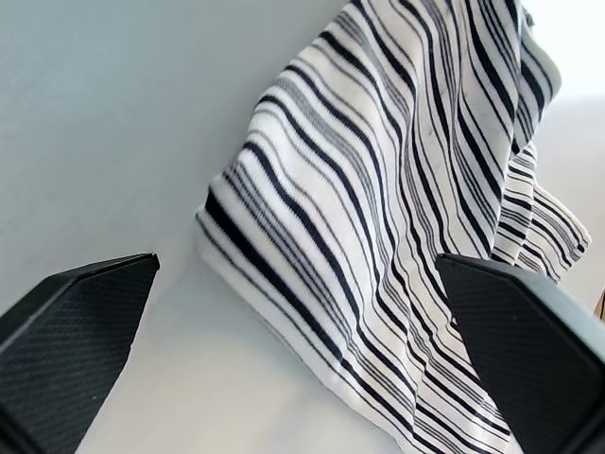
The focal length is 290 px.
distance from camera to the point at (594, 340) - 48 millimeters
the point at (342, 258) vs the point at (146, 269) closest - The point at (146, 269)
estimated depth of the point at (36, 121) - 87 millimeters
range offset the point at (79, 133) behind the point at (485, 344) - 20 millimeters
